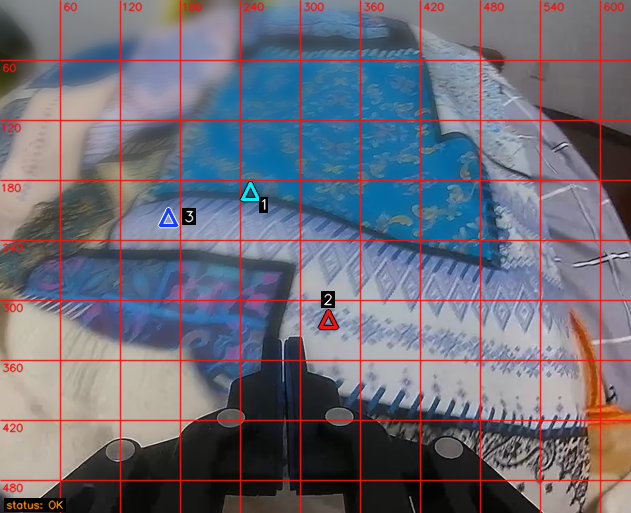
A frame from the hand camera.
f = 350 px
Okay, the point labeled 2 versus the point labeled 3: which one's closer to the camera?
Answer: The point labeled 2.
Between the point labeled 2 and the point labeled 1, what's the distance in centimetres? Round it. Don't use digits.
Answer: Nine centimetres.
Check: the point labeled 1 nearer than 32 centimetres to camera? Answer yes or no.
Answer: Yes.
